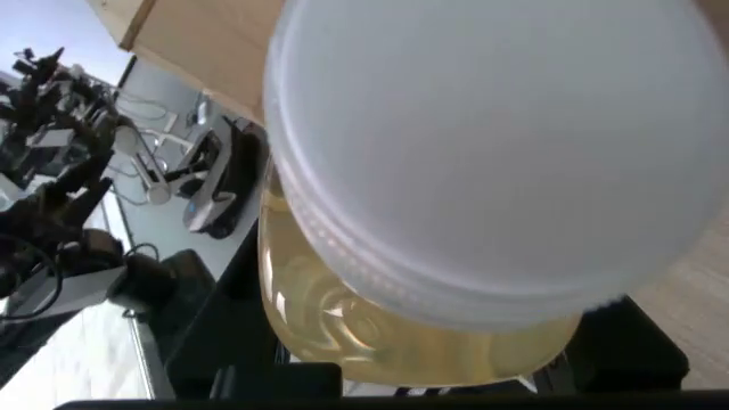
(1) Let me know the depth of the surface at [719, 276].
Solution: 264 millimetres, roughly.
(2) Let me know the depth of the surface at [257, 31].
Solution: 739 millimetres, roughly.
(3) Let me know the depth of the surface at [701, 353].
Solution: 258 millimetres, roughly.
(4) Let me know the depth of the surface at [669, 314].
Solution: 274 millimetres, roughly.
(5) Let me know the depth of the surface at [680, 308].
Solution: 271 millimetres, roughly.
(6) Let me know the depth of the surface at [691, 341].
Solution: 262 millimetres, roughly.
